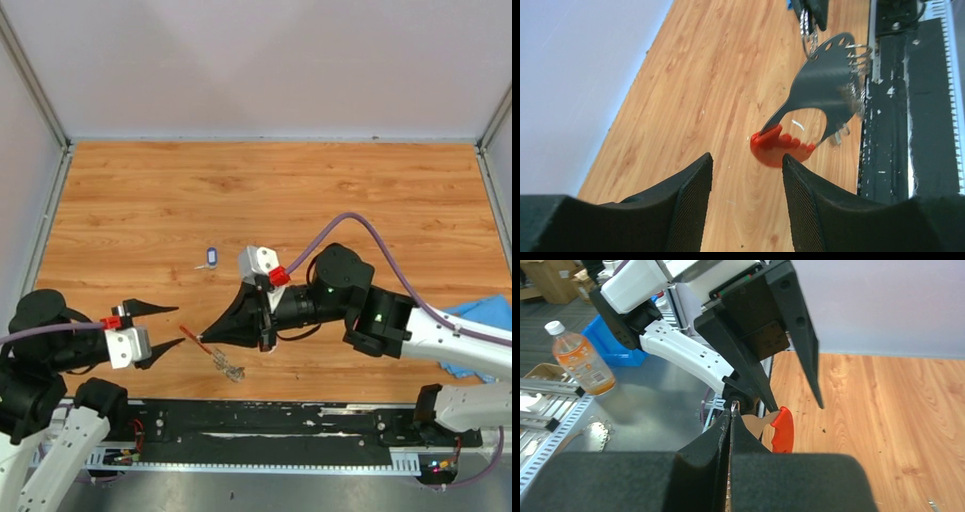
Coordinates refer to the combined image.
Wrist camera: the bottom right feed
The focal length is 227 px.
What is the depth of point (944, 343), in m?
0.613
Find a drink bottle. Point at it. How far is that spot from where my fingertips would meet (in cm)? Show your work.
Where the fingertips would meet: at (731, 414), depth ~ 14.9 cm
Drink bottle: at (579, 356), depth ~ 52.3 cm
Forward = object depth - fingertip depth = 52.3 - 14.9 = 37.4 cm
Right of the fingertips ~ -36.9 cm
Down from the fingertips ~ -8.5 cm
Total distance = sqrt(forward**2 + right**2 + down**2) = sqrt(37.4**2 + (-36.9)**2 + (-8.5)**2) = 53.2 cm
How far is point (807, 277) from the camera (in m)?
0.564
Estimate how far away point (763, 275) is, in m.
0.168
